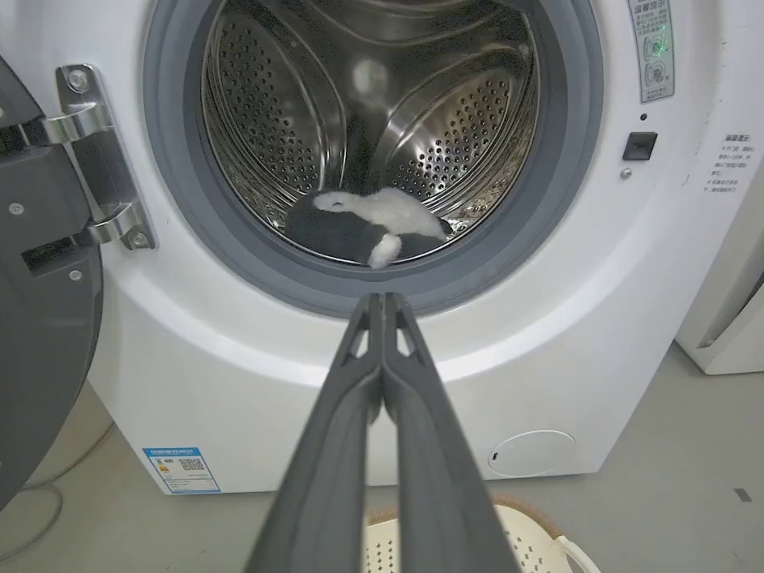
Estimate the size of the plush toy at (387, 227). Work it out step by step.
Actual size ~ 18.8 cm
Endpoints: (285, 234), (447, 224)
Size in pixels = sqrt((447 - 285)**2 + (234 - 224)**2) = 162 px
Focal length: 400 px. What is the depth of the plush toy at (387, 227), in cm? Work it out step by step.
Distance = focal length * actual size / size in pixels = 400 * 18.8 / 162 = 46.4 cm
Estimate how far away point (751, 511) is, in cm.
53.5
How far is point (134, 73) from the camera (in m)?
0.269
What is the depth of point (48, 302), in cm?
27.2
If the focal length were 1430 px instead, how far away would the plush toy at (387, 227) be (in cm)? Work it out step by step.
Distance = focal length * actual size / size in pixels = 1430 * 18.8 / 162 = 166.0 cm
